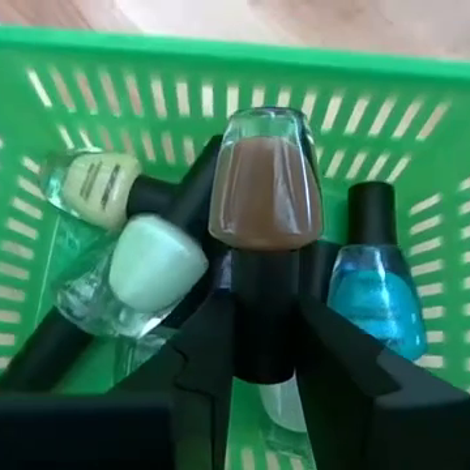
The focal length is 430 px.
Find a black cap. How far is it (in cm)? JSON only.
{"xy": [372, 230], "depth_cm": 13.5}
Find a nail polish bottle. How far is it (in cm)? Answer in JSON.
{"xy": [372, 295], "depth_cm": 12.3}
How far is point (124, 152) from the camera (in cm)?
14.8
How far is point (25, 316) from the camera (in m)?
0.139
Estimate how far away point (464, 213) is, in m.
0.120
